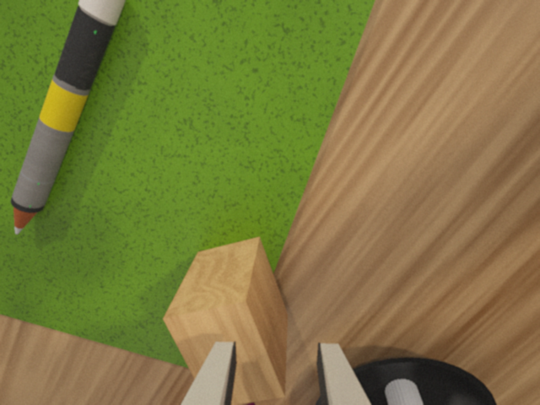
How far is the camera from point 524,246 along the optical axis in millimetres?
140

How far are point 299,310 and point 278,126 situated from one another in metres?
0.087

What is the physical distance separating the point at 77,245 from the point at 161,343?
0.064 m

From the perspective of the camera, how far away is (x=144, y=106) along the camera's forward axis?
0.418ft

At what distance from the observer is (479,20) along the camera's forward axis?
0.111 m

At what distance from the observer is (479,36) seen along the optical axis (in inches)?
4.45

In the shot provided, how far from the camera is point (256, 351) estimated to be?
0.371 ft

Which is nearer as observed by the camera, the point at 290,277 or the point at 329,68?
the point at 329,68

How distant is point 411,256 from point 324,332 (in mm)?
56

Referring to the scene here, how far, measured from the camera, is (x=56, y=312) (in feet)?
0.556

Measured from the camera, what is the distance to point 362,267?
150mm

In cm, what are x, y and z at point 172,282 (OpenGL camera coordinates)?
(-4.5, -3.7, -15.7)

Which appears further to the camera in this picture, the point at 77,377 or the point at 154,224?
the point at 77,377

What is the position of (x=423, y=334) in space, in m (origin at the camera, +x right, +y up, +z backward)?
(0.072, -0.062, -0.161)

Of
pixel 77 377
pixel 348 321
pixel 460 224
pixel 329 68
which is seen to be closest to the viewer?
pixel 329 68

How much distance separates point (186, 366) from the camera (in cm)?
17.7

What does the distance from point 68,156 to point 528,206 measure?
184 mm
